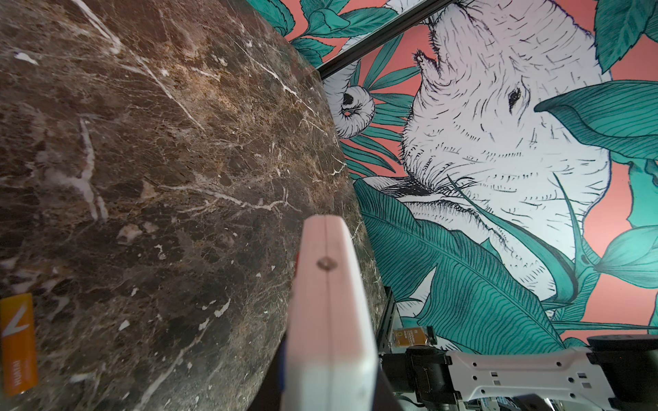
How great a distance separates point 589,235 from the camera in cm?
57.1

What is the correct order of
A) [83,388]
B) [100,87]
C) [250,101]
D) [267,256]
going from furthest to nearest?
[250,101] > [267,256] > [100,87] > [83,388]

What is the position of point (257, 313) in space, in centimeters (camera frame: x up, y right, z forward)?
(-12.2, -7.3, 26.0)

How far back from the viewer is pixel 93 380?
13.8 cm

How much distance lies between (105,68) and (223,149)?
0.12 meters

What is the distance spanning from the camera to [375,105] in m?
0.76

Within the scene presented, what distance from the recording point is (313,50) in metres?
0.71

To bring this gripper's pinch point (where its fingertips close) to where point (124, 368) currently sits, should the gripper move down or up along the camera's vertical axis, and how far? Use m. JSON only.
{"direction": "down", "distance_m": 0.054}

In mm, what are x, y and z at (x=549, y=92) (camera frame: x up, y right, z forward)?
(249, 574, 582)

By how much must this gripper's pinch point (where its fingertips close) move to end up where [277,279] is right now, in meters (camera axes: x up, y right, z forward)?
(-0.049, -0.059, 0.209)

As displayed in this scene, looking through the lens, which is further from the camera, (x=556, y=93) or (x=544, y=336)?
(x=544, y=336)

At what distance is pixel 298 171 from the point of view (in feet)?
1.44

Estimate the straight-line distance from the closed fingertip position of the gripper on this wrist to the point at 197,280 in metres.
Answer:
0.16

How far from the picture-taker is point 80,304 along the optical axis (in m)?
0.14

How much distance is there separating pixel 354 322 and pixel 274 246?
0.900ft

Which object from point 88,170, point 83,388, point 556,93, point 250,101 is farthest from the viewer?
point 556,93

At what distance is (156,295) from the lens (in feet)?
0.59

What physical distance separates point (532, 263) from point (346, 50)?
800 millimetres

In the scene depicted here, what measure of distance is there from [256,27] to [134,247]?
1.443 feet

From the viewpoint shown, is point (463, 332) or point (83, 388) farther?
point (463, 332)

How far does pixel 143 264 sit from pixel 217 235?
0.233ft

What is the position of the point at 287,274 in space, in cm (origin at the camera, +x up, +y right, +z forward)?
(-10.1, -4.9, 32.5)

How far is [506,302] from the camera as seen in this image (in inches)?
25.82

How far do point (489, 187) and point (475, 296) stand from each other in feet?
0.99

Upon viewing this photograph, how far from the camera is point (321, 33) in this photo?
2.139 ft

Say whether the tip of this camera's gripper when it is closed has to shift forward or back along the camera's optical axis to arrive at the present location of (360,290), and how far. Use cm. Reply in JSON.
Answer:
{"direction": "back", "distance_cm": 3.0}

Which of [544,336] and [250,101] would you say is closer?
[250,101]
